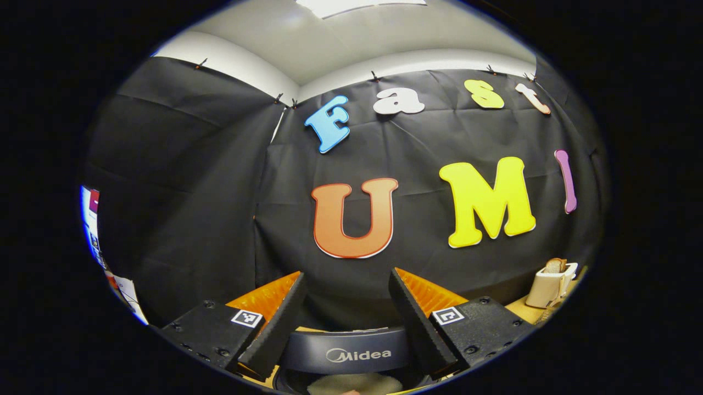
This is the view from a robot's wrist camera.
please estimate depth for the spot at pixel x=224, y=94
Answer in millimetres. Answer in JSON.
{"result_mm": 534}
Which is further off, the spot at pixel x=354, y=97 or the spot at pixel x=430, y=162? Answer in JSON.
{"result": "spot at pixel x=354, y=97"}
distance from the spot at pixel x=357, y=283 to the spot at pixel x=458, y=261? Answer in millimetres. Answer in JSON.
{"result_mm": 310}
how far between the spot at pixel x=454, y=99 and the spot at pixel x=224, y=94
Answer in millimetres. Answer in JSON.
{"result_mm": 1079}
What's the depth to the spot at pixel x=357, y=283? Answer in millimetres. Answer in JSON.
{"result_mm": 471}
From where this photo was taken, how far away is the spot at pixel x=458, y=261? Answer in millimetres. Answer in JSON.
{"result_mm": 394}
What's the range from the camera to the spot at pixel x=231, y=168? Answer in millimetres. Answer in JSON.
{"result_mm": 618}
